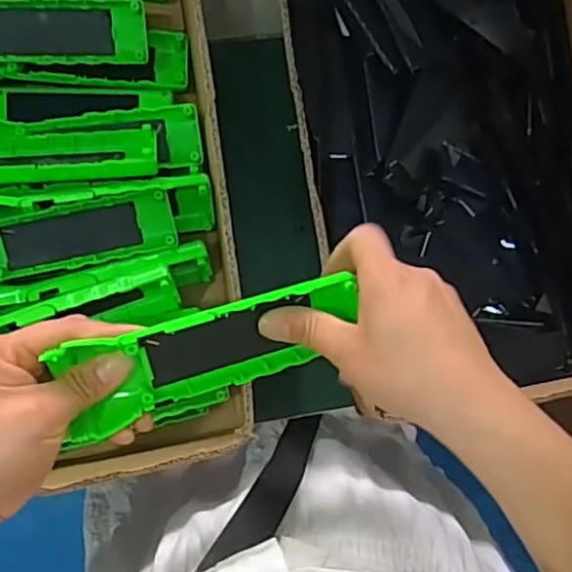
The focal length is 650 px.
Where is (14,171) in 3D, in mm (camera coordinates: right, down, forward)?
(-182, -74, 453)

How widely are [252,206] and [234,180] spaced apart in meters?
0.03

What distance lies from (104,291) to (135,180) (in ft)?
0.27

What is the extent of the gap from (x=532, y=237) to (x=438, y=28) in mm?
172

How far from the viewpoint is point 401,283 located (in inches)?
12.42

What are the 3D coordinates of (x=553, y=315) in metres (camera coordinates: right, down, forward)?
(0.209, 0.024, 0.495)

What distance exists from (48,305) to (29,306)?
0.050 feet

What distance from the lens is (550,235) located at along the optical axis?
48.5cm

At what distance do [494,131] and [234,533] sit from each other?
345 mm

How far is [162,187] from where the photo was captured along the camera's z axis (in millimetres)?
461

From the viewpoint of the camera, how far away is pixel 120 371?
33.3 centimetres

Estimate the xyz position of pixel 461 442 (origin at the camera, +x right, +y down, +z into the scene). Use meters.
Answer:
(0.084, 0.075, 0.299)

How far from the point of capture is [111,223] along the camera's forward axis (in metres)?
0.47

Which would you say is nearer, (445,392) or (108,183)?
(445,392)

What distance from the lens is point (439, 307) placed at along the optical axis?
12.52 inches

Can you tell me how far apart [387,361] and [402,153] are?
22.3cm

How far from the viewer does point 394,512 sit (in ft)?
1.27

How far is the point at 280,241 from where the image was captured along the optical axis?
52.2 cm

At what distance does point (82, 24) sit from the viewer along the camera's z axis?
496 mm
